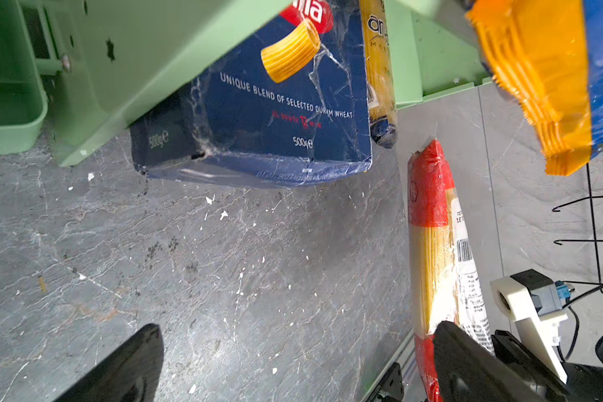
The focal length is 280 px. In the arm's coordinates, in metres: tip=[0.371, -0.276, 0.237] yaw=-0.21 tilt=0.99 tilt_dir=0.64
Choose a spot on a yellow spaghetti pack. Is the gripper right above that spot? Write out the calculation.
Yellow spaghetti pack: at (582, 18)
Where the gripper would land: (118, 283)
Offset right in the image ≈ 0.017 m
Offset up in the image ≈ 0.080 m
Image right, in the arm's axes = (cos(yaw), sin(yaw)) = (cos(-0.21), sin(-0.21)) = (0.978, -0.208)
Image up, in the arm's axes = (-sin(yaw), cos(yaw)) = (0.208, 0.978)
Move = offset right × image right + offset up × image up = 0.017 × (0.978, -0.208) + 0.080 × (0.208, 0.978) = (0.033, 0.075) m
New position = tip + move = (0.371, -0.276) + (0.033, 0.075) = (0.404, -0.201) m
Distance to move = √(0.033² + 0.075²) = 0.082 m
Lined up (within 0.02 m)? 0.082 ≥ 0.02, so no
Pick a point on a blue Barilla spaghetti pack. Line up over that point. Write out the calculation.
Blue Barilla spaghetti pack: at (265, 121)
Where the gripper would land: (118, 283)
Offset right in the image ≈ 0.007 m
Offset up in the image ≈ 0.085 m
Image right, in the arm's axes = (cos(yaw), sin(yaw)) = (cos(-0.21), sin(-0.21)) = (0.978, -0.208)
Image up, in the arm's axes = (-sin(yaw), cos(yaw)) = (0.208, 0.978)
Move = offset right × image right + offset up × image up = 0.007 × (0.978, -0.208) + 0.085 × (0.208, 0.978) = (0.025, 0.082) m
New position = tip + move = (0.371, -0.276) + (0.025, 0.082) = (0.396, -0.194) m
Distance to move = √(0.025² + 0.082²) = 0.086 m
Lined up before the move (within 0.02 m)? 0.086 ≥ 0.02, so no
